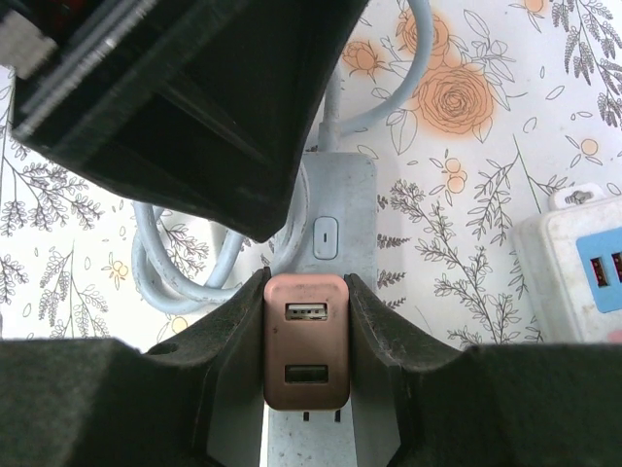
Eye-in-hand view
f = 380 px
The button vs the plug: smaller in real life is the button.
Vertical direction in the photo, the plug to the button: up.
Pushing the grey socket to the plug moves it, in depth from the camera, closer
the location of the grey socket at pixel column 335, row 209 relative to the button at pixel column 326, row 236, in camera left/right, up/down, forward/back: 0.2 inches to the right, 0.5 inches up and 0.1 inches forward
